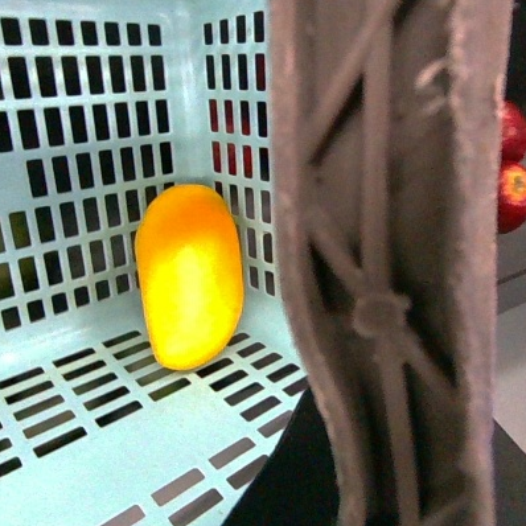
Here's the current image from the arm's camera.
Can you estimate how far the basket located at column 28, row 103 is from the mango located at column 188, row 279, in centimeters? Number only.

12.6

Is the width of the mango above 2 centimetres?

yes

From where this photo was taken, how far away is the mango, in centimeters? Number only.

29.3

